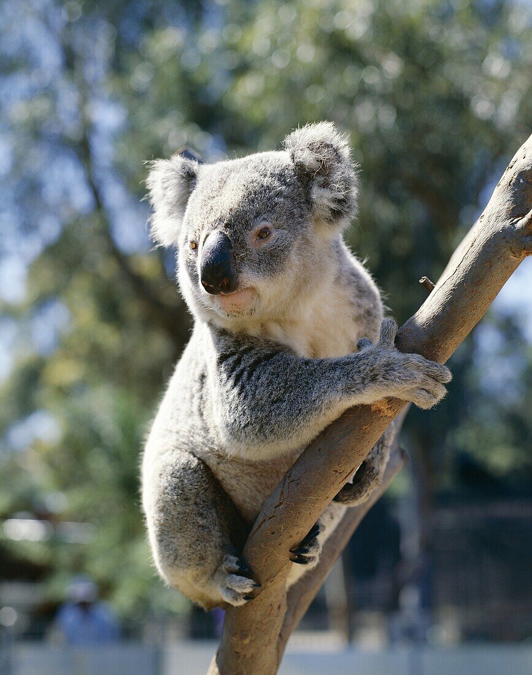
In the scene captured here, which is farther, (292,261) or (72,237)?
(72,237)

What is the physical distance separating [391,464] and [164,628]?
6306mm

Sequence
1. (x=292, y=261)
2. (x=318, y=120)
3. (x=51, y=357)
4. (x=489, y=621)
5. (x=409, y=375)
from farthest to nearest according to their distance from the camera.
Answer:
1. (x=51, y=357)
2. (x=489, y=621)
3. (x=318, y=120)
4. (x=292, y=261)
5. (x=409, y=375)

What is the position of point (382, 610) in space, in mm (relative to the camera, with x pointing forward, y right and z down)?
(11242, 1737, 4065)

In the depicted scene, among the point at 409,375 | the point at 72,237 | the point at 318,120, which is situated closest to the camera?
the point at 409,375

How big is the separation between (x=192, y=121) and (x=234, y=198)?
878 centimetres

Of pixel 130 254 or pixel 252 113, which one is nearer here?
pixel 252 113

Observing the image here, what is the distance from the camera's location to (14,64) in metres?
11.7

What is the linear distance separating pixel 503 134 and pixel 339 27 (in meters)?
2.06

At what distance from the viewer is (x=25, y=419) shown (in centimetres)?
2561

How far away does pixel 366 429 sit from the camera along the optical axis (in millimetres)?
2182

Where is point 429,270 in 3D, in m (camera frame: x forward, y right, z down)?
(9.42, 2.05, -0.83)

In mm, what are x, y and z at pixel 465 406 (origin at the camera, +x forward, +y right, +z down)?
(10719, 2833, 981)

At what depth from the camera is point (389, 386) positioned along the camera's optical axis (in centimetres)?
213

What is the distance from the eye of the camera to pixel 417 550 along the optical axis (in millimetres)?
10391

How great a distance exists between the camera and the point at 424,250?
31.1 feet

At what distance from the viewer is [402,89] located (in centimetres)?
773

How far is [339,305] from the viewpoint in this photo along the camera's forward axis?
9.32 ft

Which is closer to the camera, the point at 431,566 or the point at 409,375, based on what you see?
the point at 409,375

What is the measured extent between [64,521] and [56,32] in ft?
28.8

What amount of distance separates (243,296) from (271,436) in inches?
18.1

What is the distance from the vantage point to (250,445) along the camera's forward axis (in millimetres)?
2473

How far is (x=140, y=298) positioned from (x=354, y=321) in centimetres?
909
